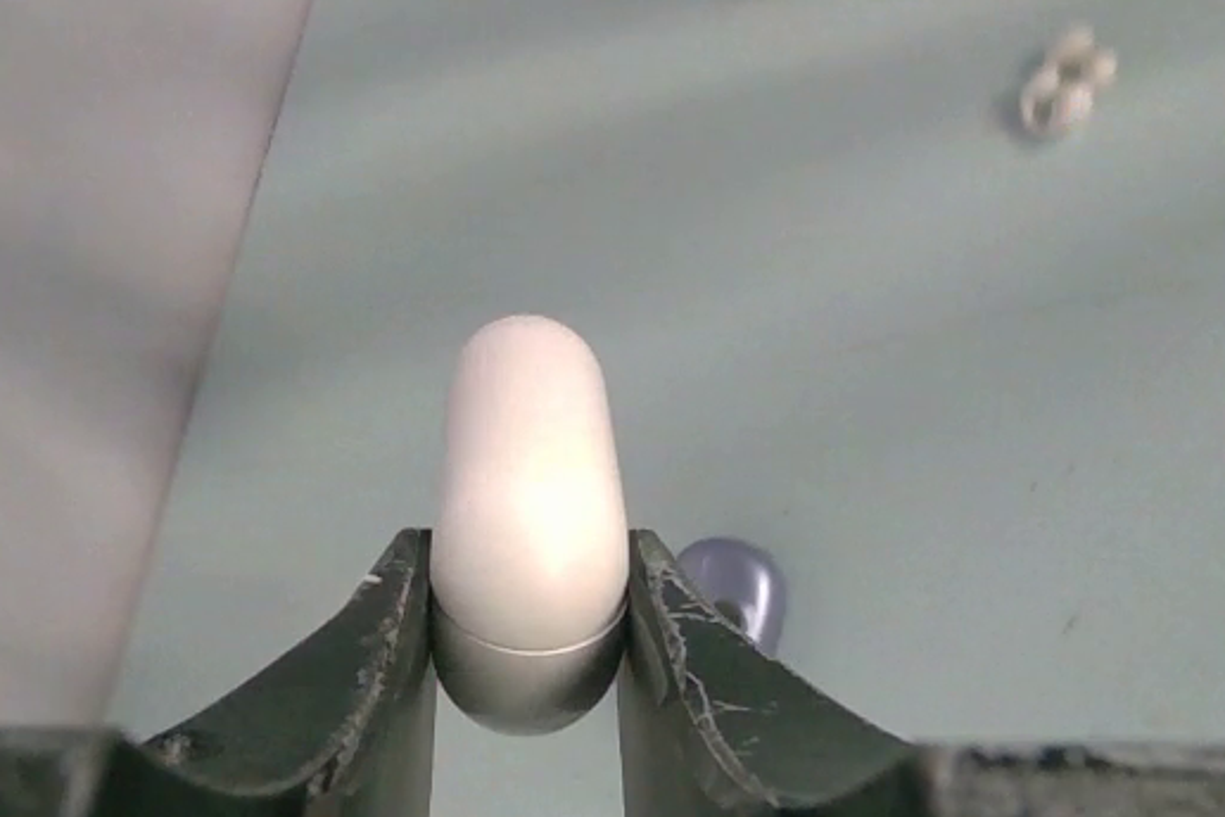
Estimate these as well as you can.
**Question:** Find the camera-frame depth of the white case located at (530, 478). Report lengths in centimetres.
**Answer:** about 12.1cm

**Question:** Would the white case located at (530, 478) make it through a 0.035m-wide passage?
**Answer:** yes

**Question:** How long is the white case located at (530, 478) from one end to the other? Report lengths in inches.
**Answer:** about 2.3in

